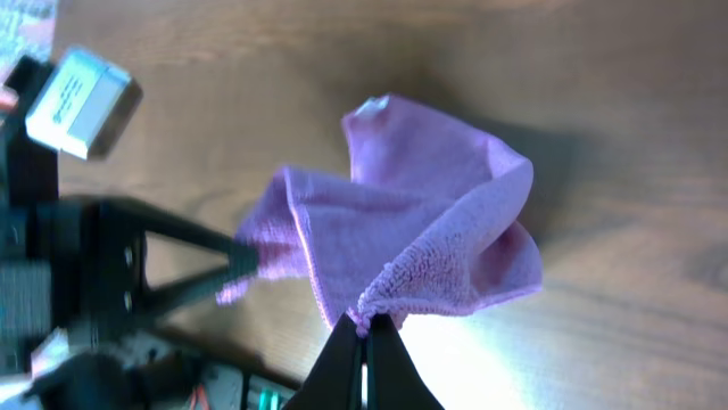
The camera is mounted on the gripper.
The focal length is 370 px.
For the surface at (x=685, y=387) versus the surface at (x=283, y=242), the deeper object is the surface at (x=685, y=387).
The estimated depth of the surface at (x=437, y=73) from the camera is 355 millimetres.
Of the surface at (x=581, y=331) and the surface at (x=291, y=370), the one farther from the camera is the surface at (x=291, y=370).
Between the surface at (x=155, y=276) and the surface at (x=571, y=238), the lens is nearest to the surface at (x=571, y=238).
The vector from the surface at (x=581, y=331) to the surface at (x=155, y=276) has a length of 524 millimetres.
